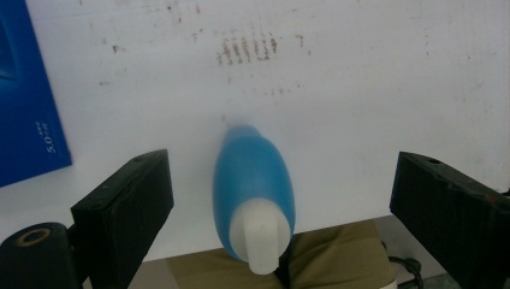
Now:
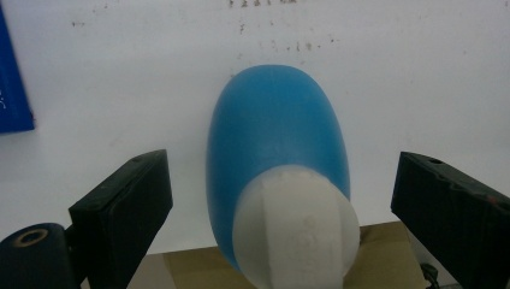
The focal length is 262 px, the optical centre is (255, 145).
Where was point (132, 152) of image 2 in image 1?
hidden
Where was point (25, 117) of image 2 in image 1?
[66, 156]
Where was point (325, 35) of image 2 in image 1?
[293, 82]
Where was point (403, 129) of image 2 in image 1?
[357, 149]
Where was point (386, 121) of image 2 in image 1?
[344, 144]
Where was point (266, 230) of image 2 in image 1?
[245, 232]
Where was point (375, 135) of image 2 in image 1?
[336, 155]
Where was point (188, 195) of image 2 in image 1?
[193, 209]
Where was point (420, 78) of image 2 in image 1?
[367, 111]
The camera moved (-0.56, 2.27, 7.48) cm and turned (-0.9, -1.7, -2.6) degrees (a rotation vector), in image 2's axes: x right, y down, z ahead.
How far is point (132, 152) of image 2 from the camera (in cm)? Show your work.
In image 1: hidden, so can't triangulate
Depth ≈ 24.6 cm
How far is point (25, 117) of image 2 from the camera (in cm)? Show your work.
In image 1: (66, 156)
Lens distortion: small
With the camera's turn undone = (66, 156) rotated by (0.9, 1.7, 2.6) degrees = (77, 143)
Shift in x = 77 - 25 = 52 px
Pixels from centre = 77 - 255 = -178 px
Depth = (focal length × move right - pixels from centre × move ahead) / shift = (262 × (-0.56) - (-178) × 7.48) / 52 = (-146.72 - (-1331.44)) / 52 = 1184.72 / 52 = 22.8 cm
